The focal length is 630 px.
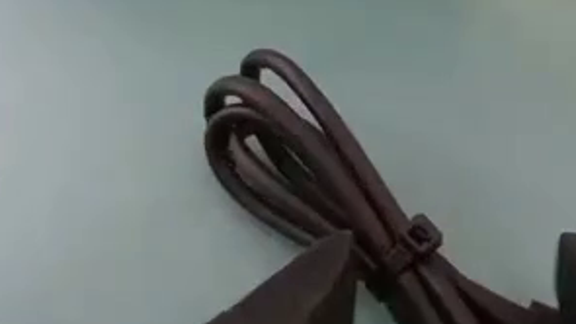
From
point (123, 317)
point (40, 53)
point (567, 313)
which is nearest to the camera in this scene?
point (567, 313)

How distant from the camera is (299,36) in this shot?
0.154 meters

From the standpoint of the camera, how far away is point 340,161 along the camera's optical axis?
0.377ft

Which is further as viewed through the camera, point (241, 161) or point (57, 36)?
point (57, 36)

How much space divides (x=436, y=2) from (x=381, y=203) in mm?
72

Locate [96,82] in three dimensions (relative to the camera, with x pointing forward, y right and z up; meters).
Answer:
(0.149, -0.041, 0.018)

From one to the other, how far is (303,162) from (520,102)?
2.22 inches

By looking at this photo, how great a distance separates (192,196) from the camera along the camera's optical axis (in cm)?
13.3

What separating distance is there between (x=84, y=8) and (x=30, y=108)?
0.098 feet

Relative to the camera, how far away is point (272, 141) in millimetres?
125

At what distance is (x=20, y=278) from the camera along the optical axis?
0.417ft

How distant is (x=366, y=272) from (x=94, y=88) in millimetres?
77

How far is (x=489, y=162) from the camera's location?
13.2cm

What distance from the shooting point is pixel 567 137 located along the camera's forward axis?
13.4 centimetres

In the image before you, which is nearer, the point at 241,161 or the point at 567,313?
the point at 567,313

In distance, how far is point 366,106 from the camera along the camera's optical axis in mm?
141

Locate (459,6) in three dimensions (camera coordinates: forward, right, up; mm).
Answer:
(157, 44, 40)

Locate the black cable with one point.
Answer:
(329,190)
